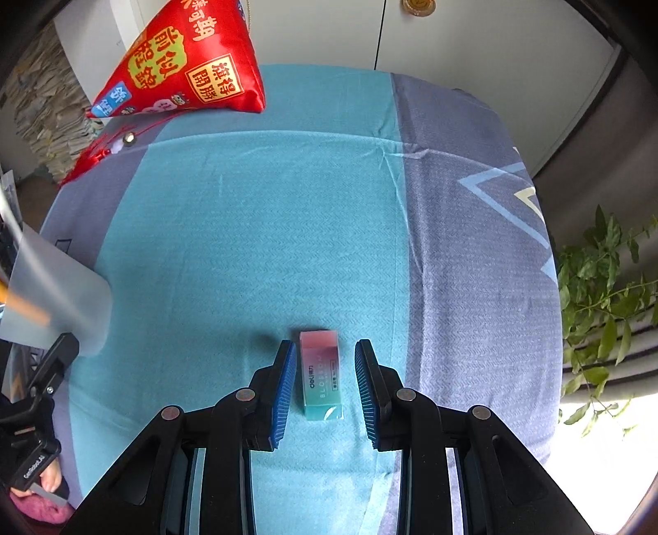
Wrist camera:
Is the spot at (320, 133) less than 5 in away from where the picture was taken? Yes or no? no
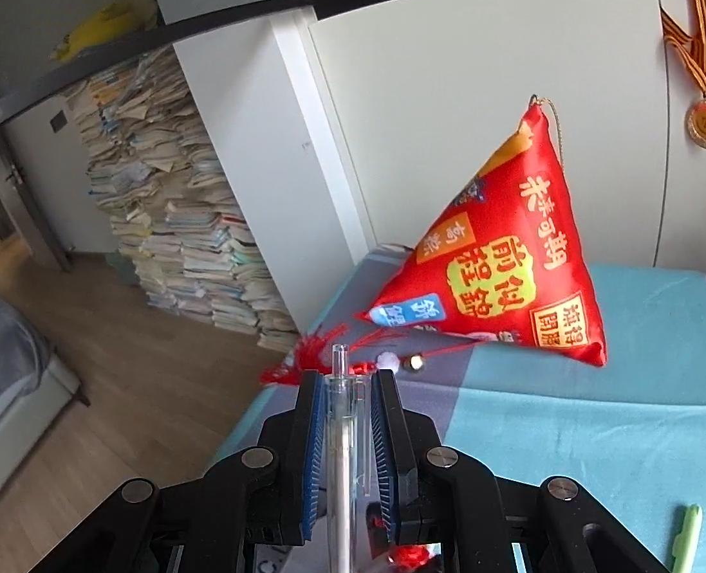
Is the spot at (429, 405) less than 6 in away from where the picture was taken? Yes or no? no
